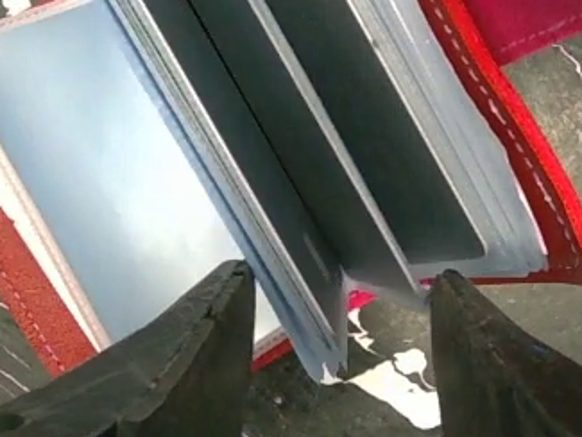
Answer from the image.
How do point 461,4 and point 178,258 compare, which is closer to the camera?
point 461,4

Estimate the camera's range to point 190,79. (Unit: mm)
127 mm

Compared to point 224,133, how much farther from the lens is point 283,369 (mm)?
75 mm

